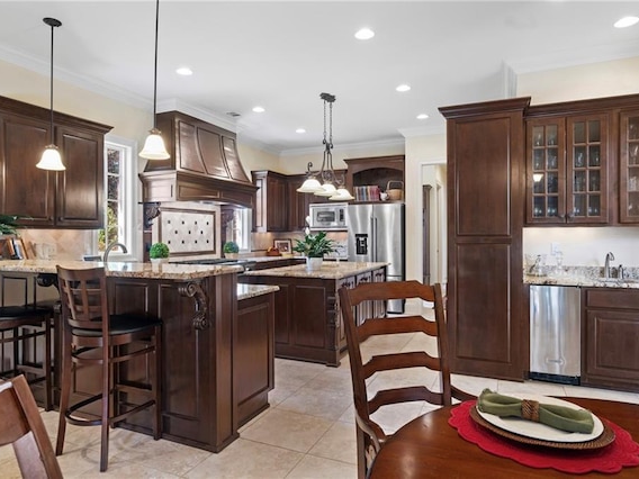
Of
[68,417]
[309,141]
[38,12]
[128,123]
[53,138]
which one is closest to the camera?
[68,417]

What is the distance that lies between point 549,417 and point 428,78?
4.37m

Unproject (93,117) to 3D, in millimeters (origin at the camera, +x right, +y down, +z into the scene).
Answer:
(-2504, -1354, 4578)

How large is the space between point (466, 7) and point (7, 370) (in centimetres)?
450

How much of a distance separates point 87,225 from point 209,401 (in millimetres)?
2715

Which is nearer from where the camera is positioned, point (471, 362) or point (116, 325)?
point (116, 325)

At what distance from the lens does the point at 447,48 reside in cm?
398

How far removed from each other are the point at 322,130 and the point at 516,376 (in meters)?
4.70

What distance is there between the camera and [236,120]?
628 centimetres

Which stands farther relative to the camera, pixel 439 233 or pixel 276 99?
pixel 439 233

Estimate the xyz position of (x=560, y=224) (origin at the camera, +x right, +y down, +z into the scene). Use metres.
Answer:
(2.11, -0.13, 3.77)

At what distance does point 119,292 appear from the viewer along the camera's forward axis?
275 centimetres

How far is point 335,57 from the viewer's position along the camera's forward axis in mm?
4133

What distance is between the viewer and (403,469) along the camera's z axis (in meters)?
0.94

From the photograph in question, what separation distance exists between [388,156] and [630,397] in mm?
4847

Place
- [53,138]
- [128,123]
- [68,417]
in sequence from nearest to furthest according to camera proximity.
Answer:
[68,417] < [53,138] < [128,123]

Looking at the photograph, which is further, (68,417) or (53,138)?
(53,138)

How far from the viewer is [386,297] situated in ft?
5.33

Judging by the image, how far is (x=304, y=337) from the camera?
429 centimetres

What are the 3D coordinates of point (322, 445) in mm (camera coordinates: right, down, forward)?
(15, 1252, 2553)

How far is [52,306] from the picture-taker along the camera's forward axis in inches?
118

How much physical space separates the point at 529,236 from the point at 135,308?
141 inches

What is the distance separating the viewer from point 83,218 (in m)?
4.18
